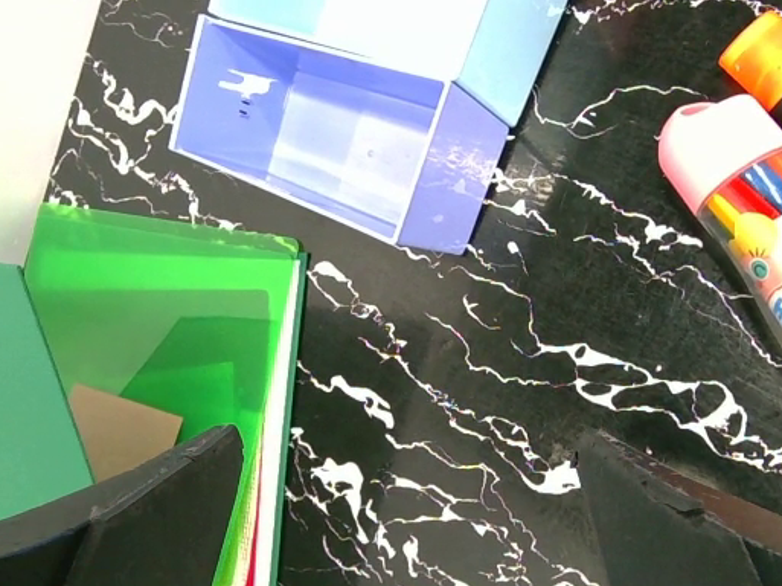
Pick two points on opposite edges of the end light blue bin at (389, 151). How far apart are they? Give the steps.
True span ~ 17.9 cm
Opposite edges: (182, 96), (490, 182)
Apparent span = sqrt((490 - 182)**2 + (182 - 96)**2) = 320 px
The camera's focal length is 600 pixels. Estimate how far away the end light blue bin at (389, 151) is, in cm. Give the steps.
Depth = focal length * true span / apparent span = 600 * 17.9 / 320 = 33.6 cm
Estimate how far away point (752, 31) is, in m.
0.243
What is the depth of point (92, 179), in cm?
50.5
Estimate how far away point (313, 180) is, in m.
0.376
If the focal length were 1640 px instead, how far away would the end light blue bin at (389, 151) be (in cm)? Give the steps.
Depth = focal length * true span / apparent span = 1640 * 17.9 / 320 = 91.7 cm
